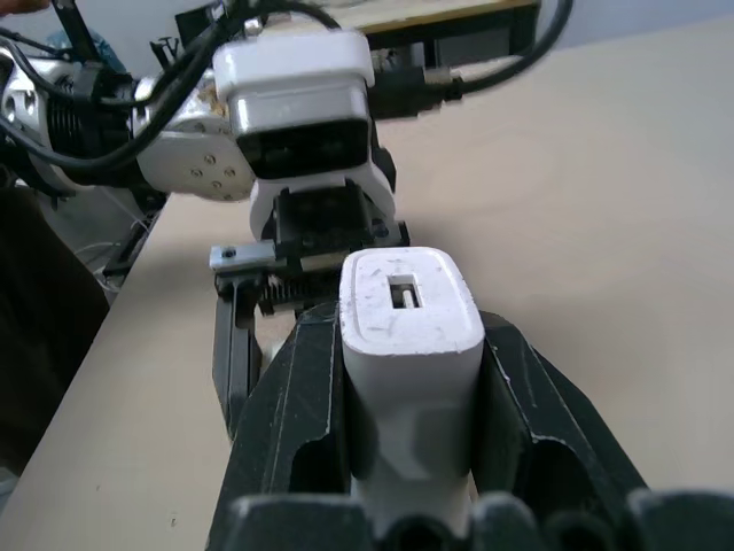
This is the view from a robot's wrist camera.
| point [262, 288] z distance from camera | 16cm |
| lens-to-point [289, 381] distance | 7cm |
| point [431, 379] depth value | 7cm |
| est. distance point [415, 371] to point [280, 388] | 2cm |
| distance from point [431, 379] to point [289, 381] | 2cm |
